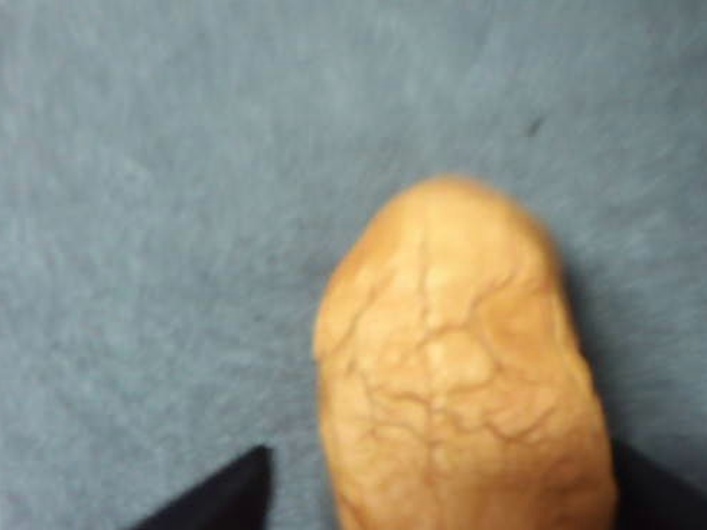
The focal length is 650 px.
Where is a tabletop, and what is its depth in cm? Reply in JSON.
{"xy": [137, 224], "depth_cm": 15.9}
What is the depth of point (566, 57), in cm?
16.9
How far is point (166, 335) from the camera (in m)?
0.153
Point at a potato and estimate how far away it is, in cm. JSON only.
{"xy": [462, 428], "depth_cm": 10.6}
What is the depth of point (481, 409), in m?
0.106
